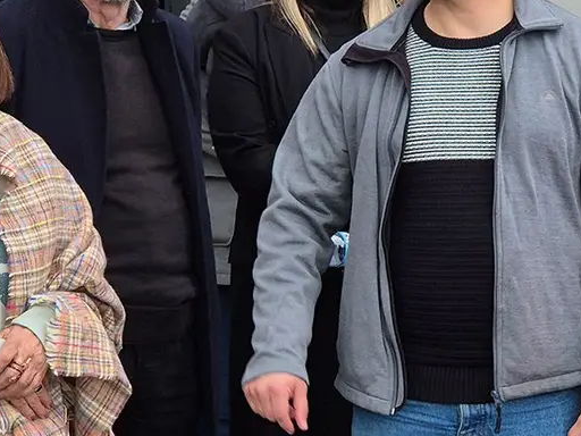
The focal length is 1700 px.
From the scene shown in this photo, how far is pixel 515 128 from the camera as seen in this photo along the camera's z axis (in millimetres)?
3683

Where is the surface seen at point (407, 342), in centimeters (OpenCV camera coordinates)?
(26, 28, 380)

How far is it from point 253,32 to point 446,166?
4.46ft

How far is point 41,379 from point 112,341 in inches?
11.4

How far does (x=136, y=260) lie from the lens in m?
4.43

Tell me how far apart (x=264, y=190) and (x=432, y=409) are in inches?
49.1

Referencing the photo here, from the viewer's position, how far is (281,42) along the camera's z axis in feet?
16.1

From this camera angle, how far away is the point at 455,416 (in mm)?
3757

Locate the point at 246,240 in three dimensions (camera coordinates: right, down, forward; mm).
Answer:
(-126, 64, 4989)

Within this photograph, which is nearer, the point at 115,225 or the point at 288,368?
the point at 288,368

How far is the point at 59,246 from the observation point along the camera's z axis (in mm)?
4016

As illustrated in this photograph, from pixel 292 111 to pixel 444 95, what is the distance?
46.5 inches

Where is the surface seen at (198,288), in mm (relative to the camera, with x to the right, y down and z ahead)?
(-244, 188, 4554)

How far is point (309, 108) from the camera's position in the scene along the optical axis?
13.1 feet

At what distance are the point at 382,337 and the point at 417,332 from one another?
82mm

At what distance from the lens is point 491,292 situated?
3.71 m

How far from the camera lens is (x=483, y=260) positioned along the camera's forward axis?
3.71 meters

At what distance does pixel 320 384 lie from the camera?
4.60 metres

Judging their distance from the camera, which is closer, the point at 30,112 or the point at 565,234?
the point at 565,234

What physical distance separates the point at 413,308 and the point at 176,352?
0.96 metres
